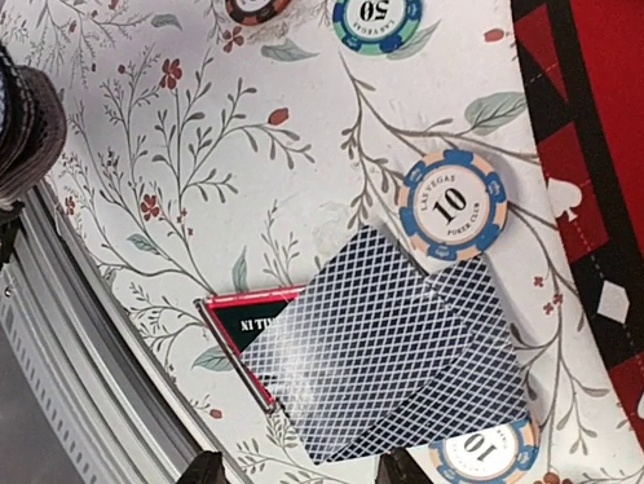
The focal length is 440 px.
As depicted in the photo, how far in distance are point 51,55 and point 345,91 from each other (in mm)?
279

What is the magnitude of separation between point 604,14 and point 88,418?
0.388m

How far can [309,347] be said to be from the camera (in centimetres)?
18.0

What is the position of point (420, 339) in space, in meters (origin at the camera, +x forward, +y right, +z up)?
(0.160, 0.037, -0.036)

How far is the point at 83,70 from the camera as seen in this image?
0.271 m

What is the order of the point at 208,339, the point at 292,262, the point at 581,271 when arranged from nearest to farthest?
the point at 581,271 → the point at 292,262 → the point at 208,339

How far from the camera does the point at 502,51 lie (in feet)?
0.484

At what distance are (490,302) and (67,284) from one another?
28.5 centimetres

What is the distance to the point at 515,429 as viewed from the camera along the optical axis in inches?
5.31

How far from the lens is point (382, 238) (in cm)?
16.8

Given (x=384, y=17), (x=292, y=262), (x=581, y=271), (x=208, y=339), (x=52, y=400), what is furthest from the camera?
(x=52, y=400)

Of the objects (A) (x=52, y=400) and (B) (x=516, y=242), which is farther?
(A) (x=52, y=400)

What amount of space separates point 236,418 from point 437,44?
0.654 feet

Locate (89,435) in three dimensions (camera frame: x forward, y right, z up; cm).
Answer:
(27.9, -17.3, -14.7)

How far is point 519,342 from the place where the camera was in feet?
0.492

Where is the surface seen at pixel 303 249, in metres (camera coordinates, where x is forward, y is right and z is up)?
(0.191, -0.008, -0.003)

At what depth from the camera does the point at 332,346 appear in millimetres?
177

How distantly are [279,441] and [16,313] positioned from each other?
11.43 inches

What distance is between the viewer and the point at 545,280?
14.5 cm

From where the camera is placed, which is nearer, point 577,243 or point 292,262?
point 577,243

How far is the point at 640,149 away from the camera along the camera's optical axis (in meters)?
0.124

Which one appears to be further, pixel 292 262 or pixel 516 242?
pixel 292 262

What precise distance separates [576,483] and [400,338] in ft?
0.316
